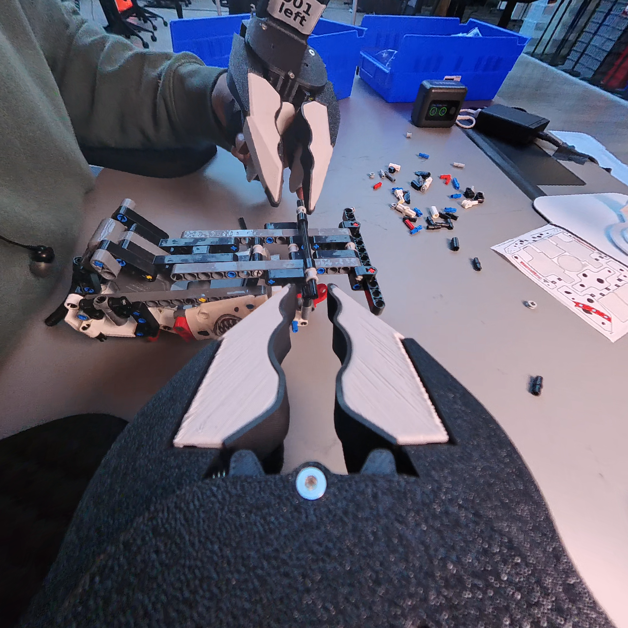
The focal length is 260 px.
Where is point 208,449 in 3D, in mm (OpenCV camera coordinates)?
(-25, 32, 62)

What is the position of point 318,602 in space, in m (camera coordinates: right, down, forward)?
(0.001, 0.042, 0.038)

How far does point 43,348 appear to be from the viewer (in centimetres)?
20.1

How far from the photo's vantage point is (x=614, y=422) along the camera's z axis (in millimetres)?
188

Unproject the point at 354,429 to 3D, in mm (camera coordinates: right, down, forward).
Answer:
(11, 31, 71)

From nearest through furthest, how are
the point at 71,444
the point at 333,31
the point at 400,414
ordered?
the point at 400,414
the point at 71,444
the point at 333,31

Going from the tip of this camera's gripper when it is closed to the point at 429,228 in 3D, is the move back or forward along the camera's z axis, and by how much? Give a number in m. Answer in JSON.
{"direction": "forward", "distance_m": 0.156}

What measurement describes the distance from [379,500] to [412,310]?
8.20 inches

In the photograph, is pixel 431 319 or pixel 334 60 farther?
pixel 334 60

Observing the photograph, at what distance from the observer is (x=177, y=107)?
300 millimetres

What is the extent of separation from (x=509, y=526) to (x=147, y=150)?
0.472 metres

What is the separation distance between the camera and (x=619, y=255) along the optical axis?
0.292 metres

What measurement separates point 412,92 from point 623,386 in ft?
2.061

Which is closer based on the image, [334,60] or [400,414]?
[400,414]

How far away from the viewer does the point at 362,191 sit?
0.353 m

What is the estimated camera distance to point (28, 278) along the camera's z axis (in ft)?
0.738

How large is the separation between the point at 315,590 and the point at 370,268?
0.154 metres

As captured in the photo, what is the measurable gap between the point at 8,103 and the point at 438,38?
2.101 ft

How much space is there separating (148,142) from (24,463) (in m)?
0.367

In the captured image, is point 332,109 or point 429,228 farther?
point 429,228

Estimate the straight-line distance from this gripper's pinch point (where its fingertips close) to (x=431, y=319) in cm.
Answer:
13.4

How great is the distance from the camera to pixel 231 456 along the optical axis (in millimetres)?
62

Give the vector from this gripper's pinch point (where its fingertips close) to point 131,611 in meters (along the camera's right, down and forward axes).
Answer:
(-0.026, 0.057, -0.115)

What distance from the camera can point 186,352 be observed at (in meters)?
0.205

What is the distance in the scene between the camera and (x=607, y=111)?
9.211ft

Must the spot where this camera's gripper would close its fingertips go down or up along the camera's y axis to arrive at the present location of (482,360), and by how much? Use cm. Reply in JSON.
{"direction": "down", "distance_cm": 5.2}

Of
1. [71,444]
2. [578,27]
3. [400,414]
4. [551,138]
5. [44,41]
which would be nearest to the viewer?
[400,414]
